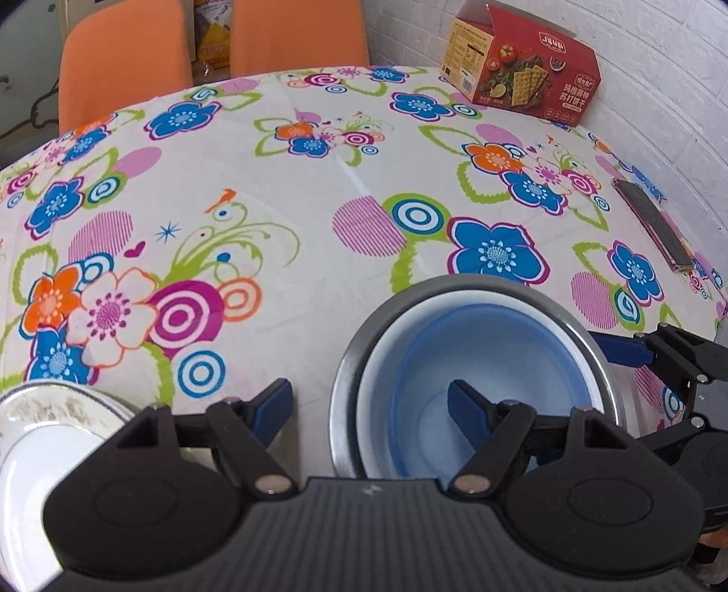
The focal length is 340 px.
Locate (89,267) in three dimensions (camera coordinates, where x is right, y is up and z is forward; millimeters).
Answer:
(-205, 25, 176)

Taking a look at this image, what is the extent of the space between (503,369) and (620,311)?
0.555 feet

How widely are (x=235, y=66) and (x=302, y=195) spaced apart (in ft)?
2.27

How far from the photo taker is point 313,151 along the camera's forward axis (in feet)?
0.91

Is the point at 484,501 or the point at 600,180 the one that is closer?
the point at 484,501

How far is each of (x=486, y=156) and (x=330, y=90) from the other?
208mm

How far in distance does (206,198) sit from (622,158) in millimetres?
608

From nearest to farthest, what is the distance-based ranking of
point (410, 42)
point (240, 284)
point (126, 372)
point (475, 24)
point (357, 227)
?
point (126, 372), point (240, 284), point (357, 227), point (475, 24), point (410, 42)

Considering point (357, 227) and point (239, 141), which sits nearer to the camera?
point (357, 227)

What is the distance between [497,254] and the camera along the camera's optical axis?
0.795ft

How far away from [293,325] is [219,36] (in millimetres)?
1151

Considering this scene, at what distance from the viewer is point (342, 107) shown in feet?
1.10

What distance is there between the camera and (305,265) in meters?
0.21

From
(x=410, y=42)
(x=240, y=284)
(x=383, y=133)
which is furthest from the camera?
(x=410, y=42)

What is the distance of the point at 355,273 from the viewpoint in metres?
0.21

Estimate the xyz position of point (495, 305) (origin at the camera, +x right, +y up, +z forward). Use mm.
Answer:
(52, -1, 143)

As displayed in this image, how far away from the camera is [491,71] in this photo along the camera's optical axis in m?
0.36

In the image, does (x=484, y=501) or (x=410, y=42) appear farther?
(x=410, y=42)

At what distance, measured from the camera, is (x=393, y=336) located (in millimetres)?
128

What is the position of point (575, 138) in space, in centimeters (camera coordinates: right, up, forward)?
(32.6, 26.9, 43.5)

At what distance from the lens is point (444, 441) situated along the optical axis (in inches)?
5.99

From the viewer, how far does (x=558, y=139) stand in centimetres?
40.7

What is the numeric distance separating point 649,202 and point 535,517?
512mm
